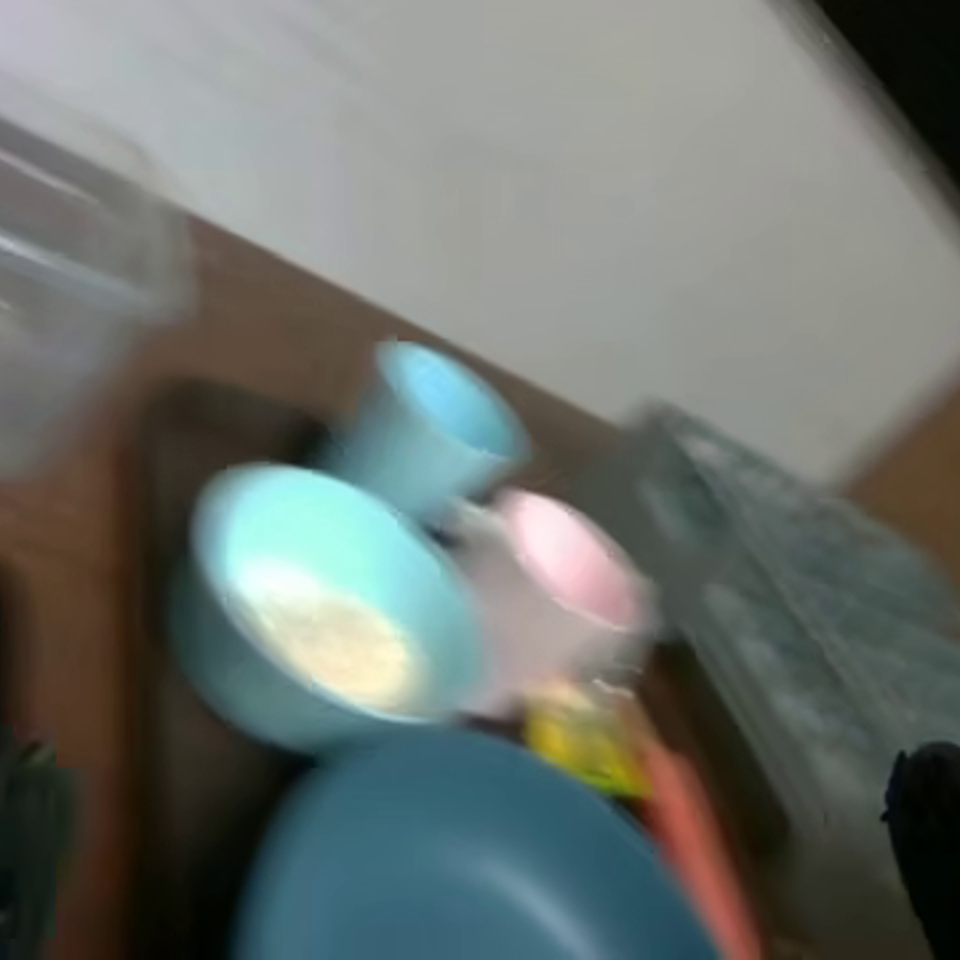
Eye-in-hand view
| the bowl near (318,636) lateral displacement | left: 70 mm |
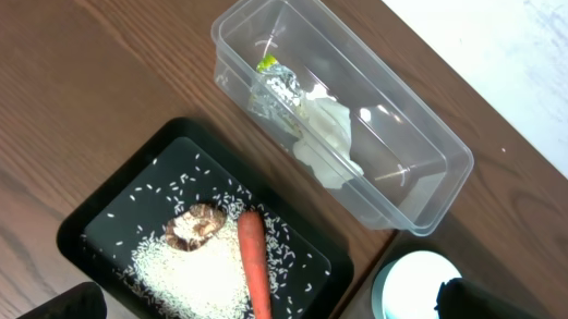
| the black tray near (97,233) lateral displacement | left: 184 mm |
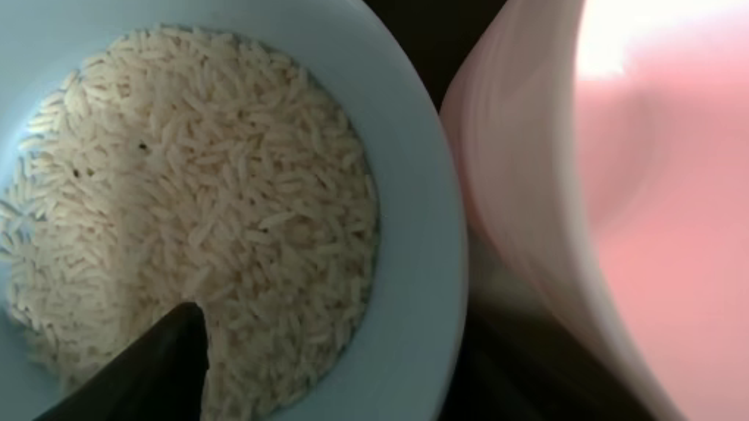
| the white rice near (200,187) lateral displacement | left: 27 mm |
